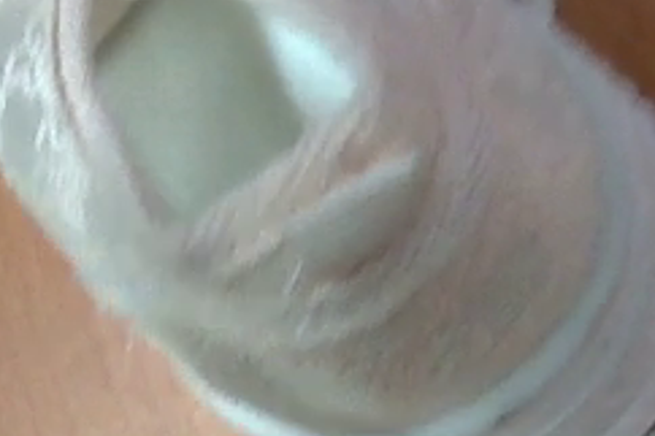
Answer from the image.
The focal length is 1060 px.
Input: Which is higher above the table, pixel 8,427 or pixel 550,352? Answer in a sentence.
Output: It's pixel 550,352.
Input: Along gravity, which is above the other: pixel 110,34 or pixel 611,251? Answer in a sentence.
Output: It's pixel 110,34.
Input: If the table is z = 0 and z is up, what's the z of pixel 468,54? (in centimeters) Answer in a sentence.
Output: It's 6.1 centimetres up.
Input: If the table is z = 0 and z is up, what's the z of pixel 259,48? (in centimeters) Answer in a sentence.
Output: It's 6.6 centimetres up.
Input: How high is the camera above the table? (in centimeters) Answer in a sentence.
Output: It's 18.6 centimetres up.
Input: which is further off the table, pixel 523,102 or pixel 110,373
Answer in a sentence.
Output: It's pixel 523,102.
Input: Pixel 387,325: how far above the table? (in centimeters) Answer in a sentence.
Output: Its height is 6.5 centimetres.
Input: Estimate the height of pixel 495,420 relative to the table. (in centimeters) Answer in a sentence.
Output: It's 4.3 centimetres up.
